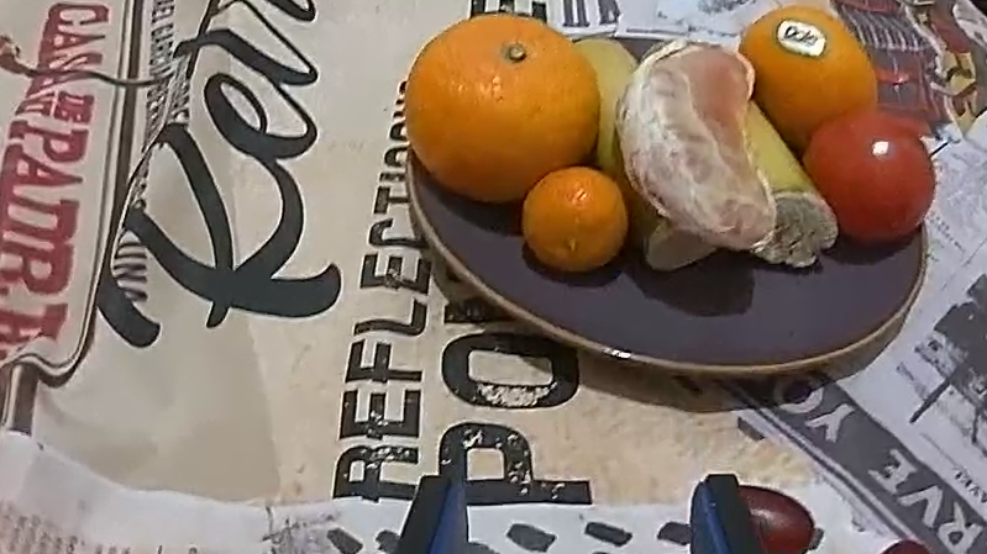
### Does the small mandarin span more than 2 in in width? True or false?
False

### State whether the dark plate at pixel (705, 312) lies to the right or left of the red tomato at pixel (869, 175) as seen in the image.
left

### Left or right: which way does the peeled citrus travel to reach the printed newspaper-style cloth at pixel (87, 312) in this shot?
left

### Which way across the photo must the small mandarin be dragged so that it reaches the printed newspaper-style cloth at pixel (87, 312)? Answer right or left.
left

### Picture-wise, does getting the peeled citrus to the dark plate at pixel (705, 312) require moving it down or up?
down

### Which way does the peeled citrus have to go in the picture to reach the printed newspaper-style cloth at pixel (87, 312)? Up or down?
down

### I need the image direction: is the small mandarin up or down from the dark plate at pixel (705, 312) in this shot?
up

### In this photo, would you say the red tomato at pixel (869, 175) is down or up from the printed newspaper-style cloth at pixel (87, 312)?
up

